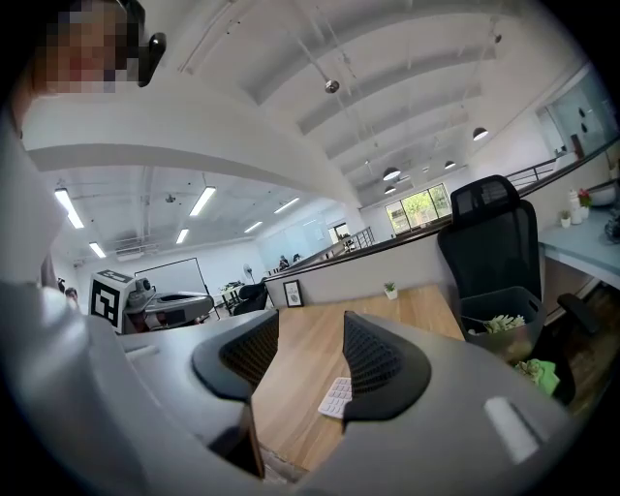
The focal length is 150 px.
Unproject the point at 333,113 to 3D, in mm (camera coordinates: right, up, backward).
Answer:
(543, 2859, -2572)

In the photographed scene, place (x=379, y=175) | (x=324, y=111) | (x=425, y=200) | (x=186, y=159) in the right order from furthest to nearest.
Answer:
(x=379, y=175)
(x=425, y=200)
(x=324, y=111)
(x=186, y=159)

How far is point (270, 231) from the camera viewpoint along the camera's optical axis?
6.688 metres

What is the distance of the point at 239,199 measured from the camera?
468.0 centimetres

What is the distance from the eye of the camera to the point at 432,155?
15.150ft

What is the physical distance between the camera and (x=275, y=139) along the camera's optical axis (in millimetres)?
2022

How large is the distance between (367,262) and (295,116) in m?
3.406

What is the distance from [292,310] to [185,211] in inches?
201.60

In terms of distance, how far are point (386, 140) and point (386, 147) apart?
1.380 ft

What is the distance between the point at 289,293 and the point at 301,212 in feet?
17.002

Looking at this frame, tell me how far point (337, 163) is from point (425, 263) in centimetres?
501.7

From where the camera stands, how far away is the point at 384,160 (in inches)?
195.32

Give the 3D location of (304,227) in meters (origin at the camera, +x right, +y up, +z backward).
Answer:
(-0.175, 0.692, -5.936)

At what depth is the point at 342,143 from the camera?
3958mm

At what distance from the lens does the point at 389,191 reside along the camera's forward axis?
5.432 metres

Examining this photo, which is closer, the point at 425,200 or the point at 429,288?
the point at 429,288

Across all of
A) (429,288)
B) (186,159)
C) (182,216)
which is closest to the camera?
(429,288)

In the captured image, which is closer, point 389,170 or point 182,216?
point 389,170

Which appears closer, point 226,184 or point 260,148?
point 260,148

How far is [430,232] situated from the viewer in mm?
622

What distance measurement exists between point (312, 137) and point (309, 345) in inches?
166.48

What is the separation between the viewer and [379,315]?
1.945ft

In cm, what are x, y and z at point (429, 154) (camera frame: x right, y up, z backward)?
(518.6, 385.7, -466.0)
